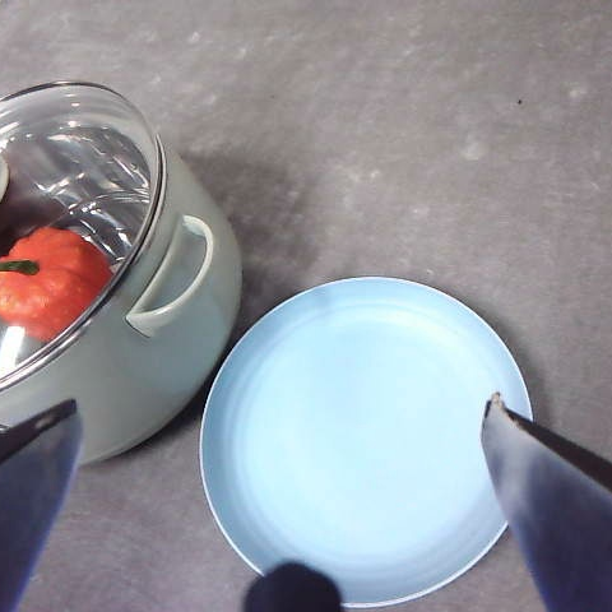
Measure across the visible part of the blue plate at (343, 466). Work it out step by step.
True span ~ 18.3 cm
Edges: (329, 575), (399, 281)
Apparent span = sqrt((399 - 329)**2 + (575 - 281)**2) = 302 px
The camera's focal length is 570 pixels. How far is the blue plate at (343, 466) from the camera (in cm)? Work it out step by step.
Depth = focal length * true span / apparent span = 570 * 18.3 / 302 = 34.5 cm
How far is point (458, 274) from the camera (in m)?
0.39
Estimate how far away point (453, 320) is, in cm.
36.1
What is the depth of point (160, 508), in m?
0.39
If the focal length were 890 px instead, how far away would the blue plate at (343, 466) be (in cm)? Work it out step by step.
Depth = focal length * true span / apparent span = 890 * 18.3 / 302 = 53.9 cm
